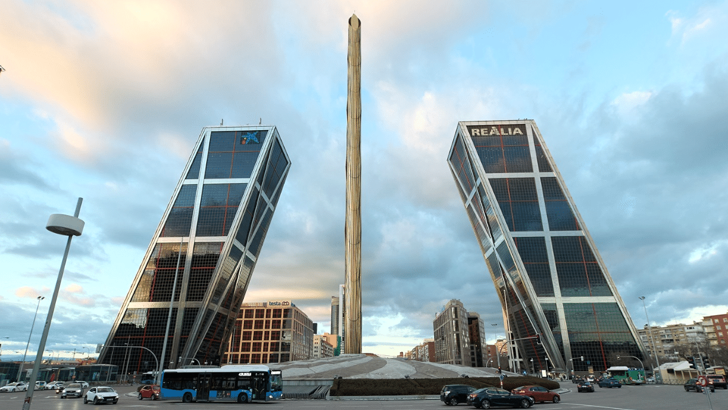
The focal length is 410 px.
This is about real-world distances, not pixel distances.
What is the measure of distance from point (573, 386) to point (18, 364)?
3602 inches

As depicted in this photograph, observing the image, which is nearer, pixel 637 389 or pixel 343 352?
pixel 637 389

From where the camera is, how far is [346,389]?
35500mm

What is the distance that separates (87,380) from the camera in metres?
68.4

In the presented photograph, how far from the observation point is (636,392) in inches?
1490

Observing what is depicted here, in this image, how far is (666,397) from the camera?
30.2 meters

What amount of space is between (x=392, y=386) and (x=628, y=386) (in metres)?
36.2

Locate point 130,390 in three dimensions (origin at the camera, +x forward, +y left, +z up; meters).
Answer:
(54.12, 30.97, -24.57)

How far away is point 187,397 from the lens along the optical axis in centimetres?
3206

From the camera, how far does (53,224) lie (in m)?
12.8

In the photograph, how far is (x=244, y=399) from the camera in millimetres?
31062

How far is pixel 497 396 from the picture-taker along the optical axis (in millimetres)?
26156

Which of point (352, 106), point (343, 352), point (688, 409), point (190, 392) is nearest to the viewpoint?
point (688, 409)

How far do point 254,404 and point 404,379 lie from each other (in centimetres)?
1426

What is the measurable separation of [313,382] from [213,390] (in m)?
9.94

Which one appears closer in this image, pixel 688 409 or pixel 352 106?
pixel 688 409

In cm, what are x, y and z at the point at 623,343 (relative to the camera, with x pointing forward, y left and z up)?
(7981, -5089, -2708)

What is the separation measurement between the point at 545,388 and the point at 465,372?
14514mm

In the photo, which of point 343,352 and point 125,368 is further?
point 125,368

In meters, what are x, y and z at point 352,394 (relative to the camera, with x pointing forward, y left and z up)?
(35.03, 0.96, -16.26)

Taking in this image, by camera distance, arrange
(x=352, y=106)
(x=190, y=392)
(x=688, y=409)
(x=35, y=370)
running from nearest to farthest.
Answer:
(x=35, y=370), (x=688, y=409), (x=190, y=392), (x=352, y=106)

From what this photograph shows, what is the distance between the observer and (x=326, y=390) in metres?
36.7

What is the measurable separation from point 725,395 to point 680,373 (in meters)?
28.4
